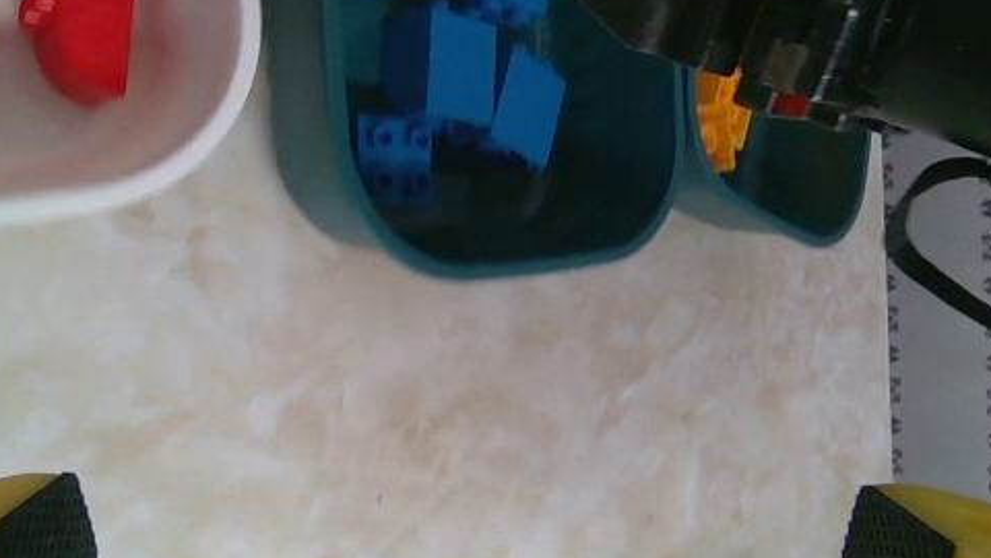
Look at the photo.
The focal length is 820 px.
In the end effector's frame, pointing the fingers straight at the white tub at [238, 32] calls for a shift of 6.0 cm to the left and 2.4 cm up.
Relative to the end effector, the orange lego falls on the right.
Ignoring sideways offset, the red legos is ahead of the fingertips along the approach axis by 15.1 cm.
